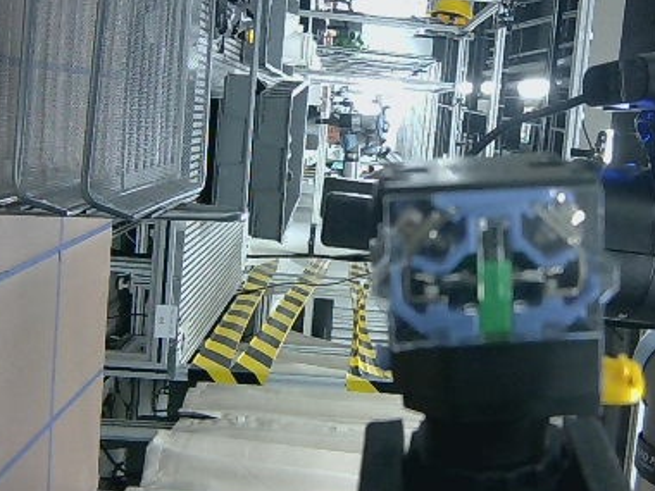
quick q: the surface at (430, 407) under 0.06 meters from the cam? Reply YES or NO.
NO
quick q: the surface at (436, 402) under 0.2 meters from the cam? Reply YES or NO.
YES
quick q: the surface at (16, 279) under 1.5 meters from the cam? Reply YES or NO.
YES
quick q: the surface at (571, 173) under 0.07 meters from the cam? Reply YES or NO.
NO
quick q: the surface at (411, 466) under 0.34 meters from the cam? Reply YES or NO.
YES
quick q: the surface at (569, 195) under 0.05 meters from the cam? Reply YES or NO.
NO
